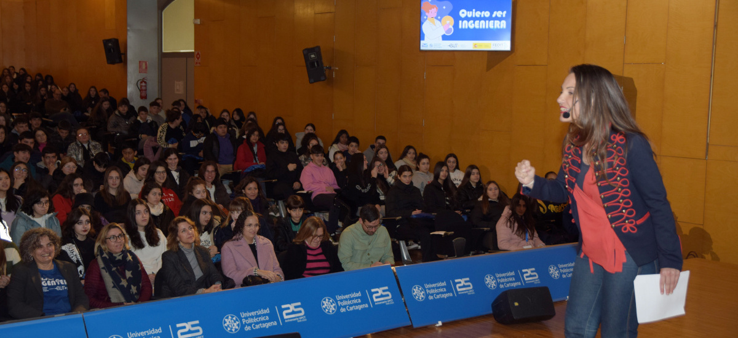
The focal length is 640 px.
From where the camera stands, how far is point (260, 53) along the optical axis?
1257cm

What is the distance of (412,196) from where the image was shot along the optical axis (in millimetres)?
7199

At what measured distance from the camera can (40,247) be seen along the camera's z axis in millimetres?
3939

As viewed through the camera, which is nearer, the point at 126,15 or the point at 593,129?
the point at 593,129

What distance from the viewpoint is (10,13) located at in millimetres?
18844

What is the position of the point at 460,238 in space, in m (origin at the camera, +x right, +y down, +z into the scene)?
(0.83, 0.63, 5.75)

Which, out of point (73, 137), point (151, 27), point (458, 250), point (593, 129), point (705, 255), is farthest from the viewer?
point (151, 27)

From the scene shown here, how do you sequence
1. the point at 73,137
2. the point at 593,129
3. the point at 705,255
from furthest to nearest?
the point at 73,137 > the point at 705,255 > the point at 593,129

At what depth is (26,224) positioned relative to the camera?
5055 millimetres

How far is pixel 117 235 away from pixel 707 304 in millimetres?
4006

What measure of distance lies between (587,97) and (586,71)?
0.08m

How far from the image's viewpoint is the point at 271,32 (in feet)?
40.4

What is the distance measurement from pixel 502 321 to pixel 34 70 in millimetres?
18637

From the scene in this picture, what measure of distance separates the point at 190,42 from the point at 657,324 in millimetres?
12647

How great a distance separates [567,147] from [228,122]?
10453mm

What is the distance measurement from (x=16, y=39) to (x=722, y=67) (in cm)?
1894

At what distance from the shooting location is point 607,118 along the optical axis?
1929mm

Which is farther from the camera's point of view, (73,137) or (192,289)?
(73,137)

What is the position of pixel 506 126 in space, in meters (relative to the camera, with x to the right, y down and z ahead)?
(1.88, -0.58, 8.75)

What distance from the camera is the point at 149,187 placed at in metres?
5.85

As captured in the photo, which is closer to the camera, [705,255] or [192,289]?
[192,289]

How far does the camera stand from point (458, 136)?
30.7ft

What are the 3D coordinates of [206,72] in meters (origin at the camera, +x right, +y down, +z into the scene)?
(-3.52, -2.10, 13.82)
